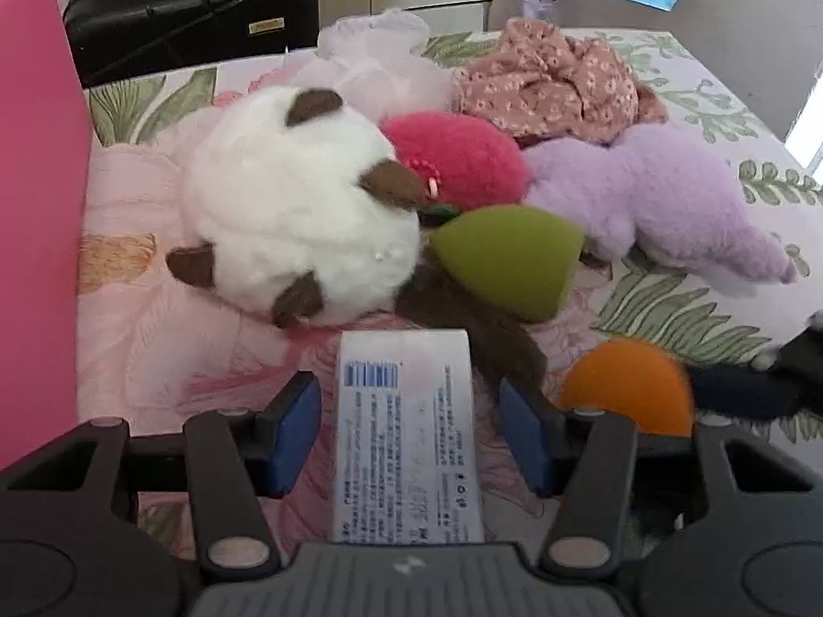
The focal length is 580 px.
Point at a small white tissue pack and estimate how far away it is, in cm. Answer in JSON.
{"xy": [409, 439], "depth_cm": 15.5}
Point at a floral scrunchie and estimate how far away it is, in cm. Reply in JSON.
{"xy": [555, 89], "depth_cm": 25.9}
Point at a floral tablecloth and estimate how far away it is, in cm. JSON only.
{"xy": [811, 229], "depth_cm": 25.7}
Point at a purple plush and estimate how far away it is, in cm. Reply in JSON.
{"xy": [656, 206], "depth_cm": 21.0}
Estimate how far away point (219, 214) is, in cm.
16.2
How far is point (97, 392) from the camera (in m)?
0.177
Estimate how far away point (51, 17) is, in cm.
19.9
